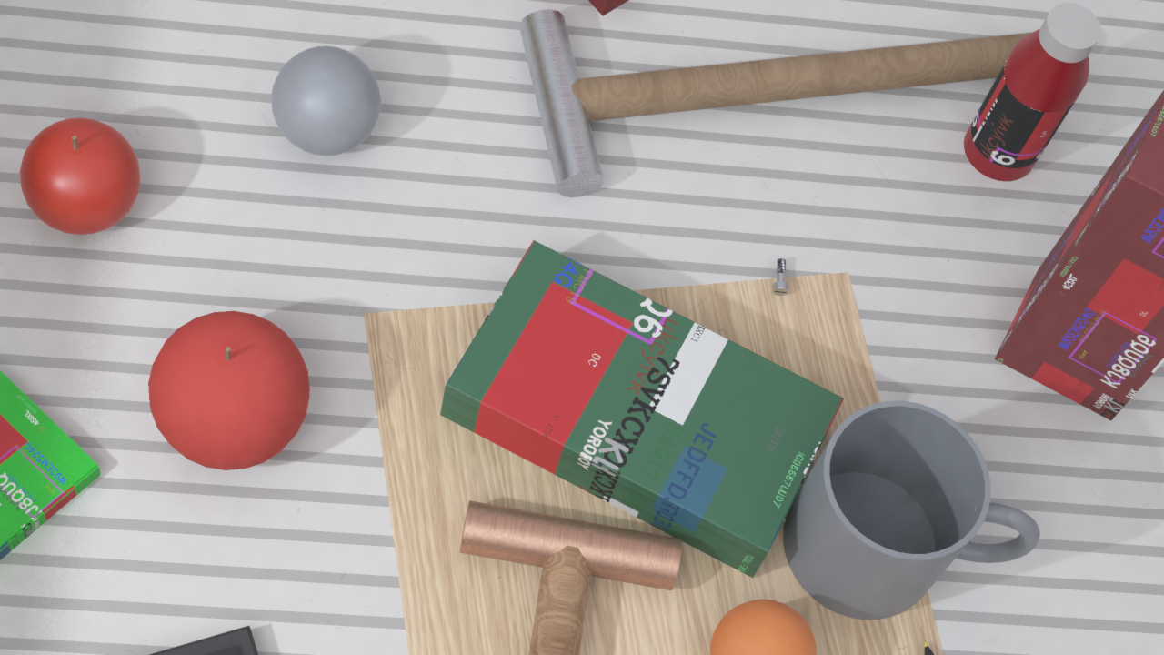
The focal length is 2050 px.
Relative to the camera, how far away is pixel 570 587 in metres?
1.022

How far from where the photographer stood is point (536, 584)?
104.7 centimetres

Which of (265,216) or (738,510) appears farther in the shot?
(265,216)

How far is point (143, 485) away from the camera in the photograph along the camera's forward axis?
104.3 centimetres

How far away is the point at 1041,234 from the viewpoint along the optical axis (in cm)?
118.5

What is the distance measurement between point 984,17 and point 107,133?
532mm

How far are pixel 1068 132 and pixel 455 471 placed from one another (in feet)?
1.416

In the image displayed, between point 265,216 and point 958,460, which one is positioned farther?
point 265,216

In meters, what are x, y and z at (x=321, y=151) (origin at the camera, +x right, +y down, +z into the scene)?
(-0.142, -0.096, 1.116)

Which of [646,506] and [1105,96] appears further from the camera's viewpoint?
[1105,96]

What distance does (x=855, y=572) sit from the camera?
39.91 inches

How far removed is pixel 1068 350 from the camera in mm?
1101

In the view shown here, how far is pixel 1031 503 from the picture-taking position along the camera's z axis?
1106 mm

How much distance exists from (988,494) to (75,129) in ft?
1.649

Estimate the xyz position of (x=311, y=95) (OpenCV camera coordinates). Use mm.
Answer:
(-145, -124, 1096)

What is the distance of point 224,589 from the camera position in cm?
102.4

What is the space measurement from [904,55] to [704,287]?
7.55 inches

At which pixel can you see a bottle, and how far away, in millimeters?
(1032, 94), 1122 millimeters
